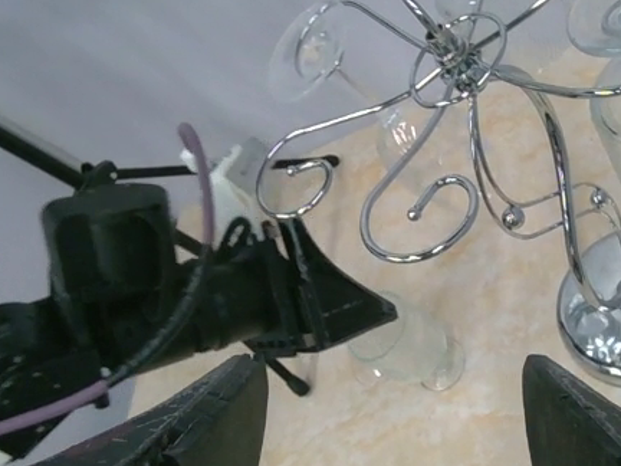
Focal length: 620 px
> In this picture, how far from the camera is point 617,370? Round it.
The camera is 19 inches from point 617,370.
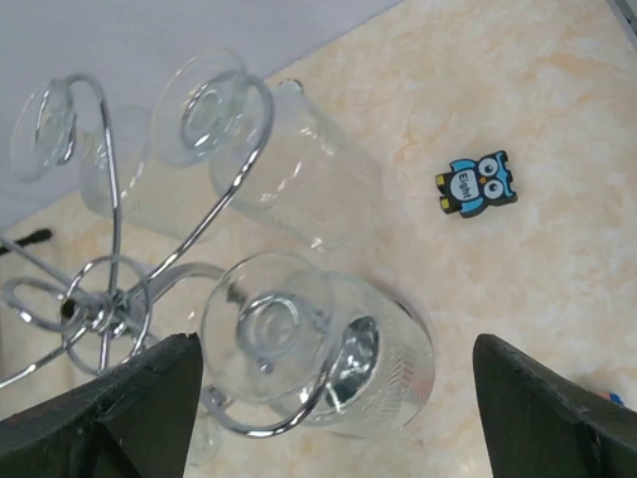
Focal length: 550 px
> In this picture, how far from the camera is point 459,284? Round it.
The camera is 20 inches from point 459,284.
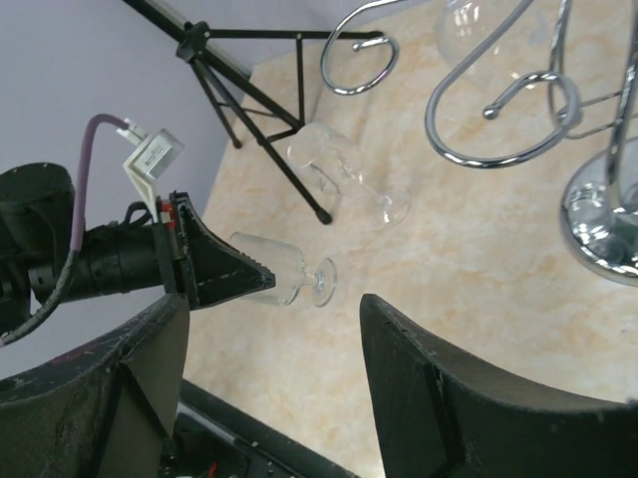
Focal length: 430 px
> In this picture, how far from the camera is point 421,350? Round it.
The camera is 4 inches from point 421,350.
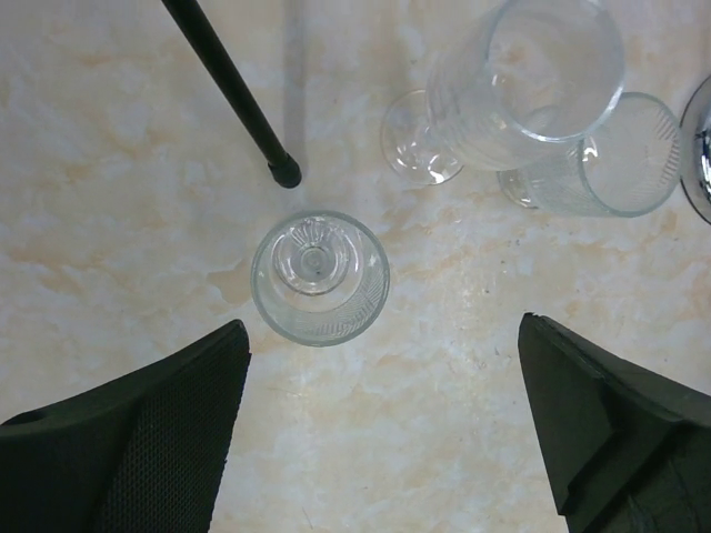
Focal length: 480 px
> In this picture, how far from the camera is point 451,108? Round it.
The camera is 8 inches from point 451,108.
